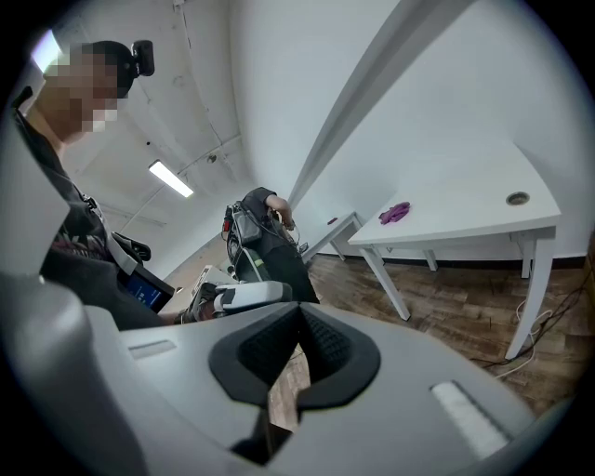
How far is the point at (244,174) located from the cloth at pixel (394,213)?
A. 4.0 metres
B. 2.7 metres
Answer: A.
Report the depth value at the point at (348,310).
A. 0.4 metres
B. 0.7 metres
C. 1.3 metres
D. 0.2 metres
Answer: C.
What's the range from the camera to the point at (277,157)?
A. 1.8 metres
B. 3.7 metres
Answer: A.
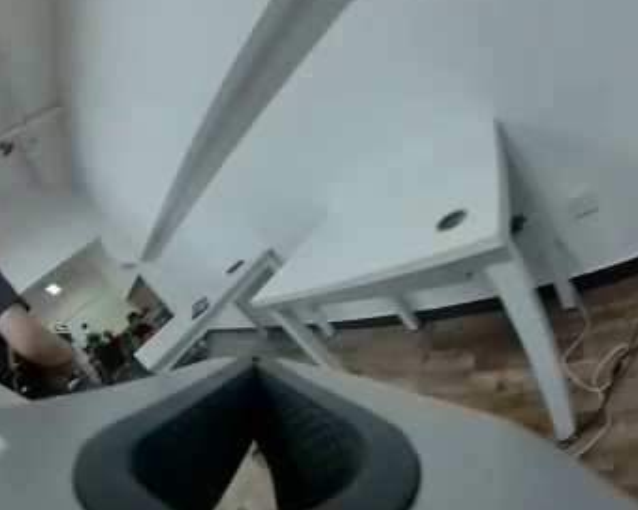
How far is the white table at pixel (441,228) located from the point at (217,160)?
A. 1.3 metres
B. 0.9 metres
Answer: A.
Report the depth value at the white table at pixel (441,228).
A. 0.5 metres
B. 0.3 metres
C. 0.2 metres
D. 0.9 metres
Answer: A.
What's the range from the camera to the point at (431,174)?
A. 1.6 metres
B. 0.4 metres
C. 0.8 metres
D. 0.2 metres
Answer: C.
